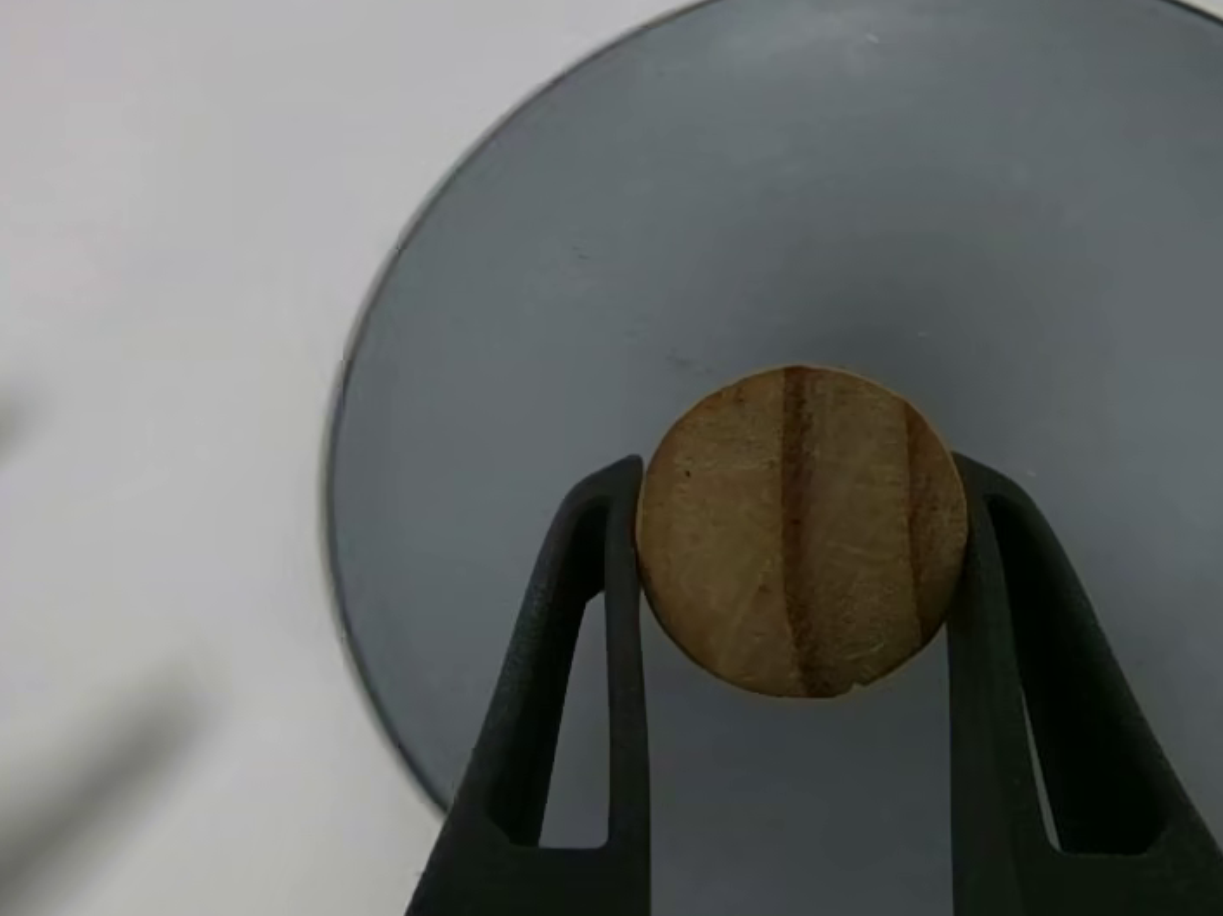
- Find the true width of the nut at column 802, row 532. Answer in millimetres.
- 35 millimetres
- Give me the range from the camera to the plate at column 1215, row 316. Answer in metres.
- 0.237 metres
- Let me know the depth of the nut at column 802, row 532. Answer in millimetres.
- 120 millimetres
